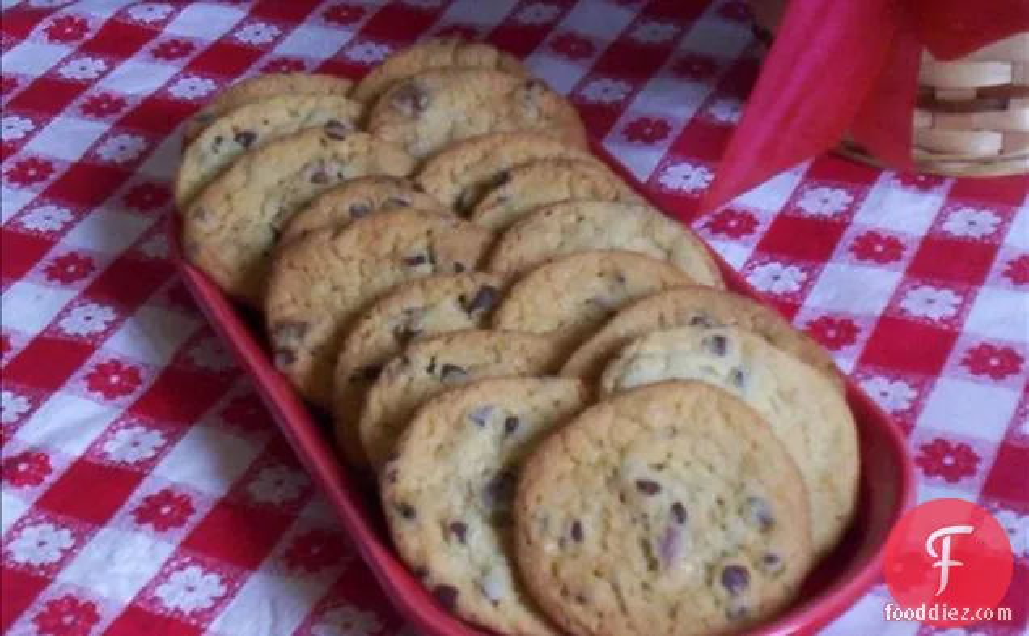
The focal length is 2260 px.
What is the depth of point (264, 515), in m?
0.70
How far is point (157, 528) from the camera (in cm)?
70.5
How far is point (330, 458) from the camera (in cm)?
65.1
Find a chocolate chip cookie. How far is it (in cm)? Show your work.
Position in the image: (694, 316)
Edge pixels: (568, 358), (811, 339)
Span in the image = √((811 - 568)² + (358 - 339)²) = 244 px
True span ≈ 7.0 cm
Distance = focal length × true span / span in the image = 2260 × 7.0 / 244 = 64.8 cm
